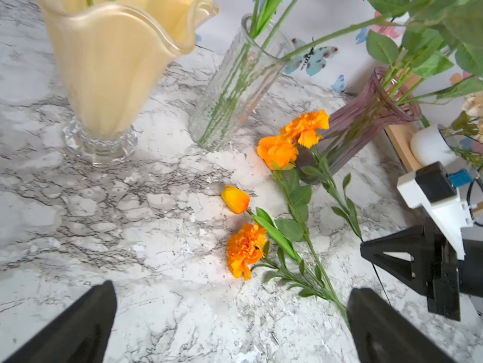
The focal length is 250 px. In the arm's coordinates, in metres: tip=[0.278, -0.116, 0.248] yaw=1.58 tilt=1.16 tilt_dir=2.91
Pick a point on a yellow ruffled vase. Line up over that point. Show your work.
Yellow ruffled vase: at (116, 41)
Where the gripper would land: (125, 332)
Error right in the image ≈ -0.073 m
Error up in the image ≈ 0.143 m
Image right, in the arm's axes = (cos(yaw), sin(yaw)) = (cos(1.58), sin(1.58)) = (-0.009, 1.000)
Image up, in the arm's axes = (-sin(yaw), cos(yaw)) = (-1.000, -0.009)
Move = error right × image right + error up × image up = -0.073 × (-0.009, 1.000) + 0.143 × (-1.000, -0.009) = (-0.142, -0.074) m
Target = tip + move = (0.278, -0.116) + (-0.142, -0.074) = (0.136, -0.190) m
Length of the move = √((-0.142)² + (-0.074)²) = 0.160 m
Lined up to begin with (within 0.02 m)? 0.160 ≥ 0.02, so no
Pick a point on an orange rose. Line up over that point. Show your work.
Orange rose: at (276, 148)
Where the gripper would land: (125, 332)
Error right in the image ≈ 0.181 m
Error up in the image ≈ 0.246 m
Image right, in the arm's axes = (cos(yaw), sin(yaw)) = (cos(1.58), sin(1.58)) = (-0.009, 1.000)
Image up, in the arm's axes = (-sin(yaw), cos(yaw)) = (-1.000, -0.009)
Move = error right × image right + error up × image up = 0.181 × (-0.009, 1.000) + 0.246 × (-1.000, -0.009) = (-0.248, 0.179) m
Target = tip + move = (0.278, -0.116) + (-0.248, 0.179) = (0.030, 0.063) m
Length of the move = √((-0.248)² + 0.179²) = 0.306 m
Lined up to begin with (within 0.02 m)? 0.306 ≥ 0.02, so no
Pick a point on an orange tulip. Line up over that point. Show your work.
Orange tulip: at (236, 198)
Where the gripper would land: (125, 332)
Error right in the image ≈ 0.115 m
Error up in the image ≈ 0.154 m
Image right, in the arm's axes = (cos(yaw), sin(yaw)) = (cos(1.58), sin(1.58)) = (-0.009, 1.000)
Image up, in the arm's axes = (-sin(yaw), cos(yaw)) = (-1.000, -0.009)
Move = error right × image right + error up × image up = 0.115 × (-0.009, 1.000) + 0.154 × (-1.000, -0.009) = (-0.155, 0.114) m
Target = tip + move = (0.278, -0.116) + (-0.155, 0.114) = (0.123, -0.002) m
Length of the move = √((-0.155)² + 0.114²) = 0.192 m
Lined up to begin with (within 0.02 m)? 0.192 ≥ 0.02, so no
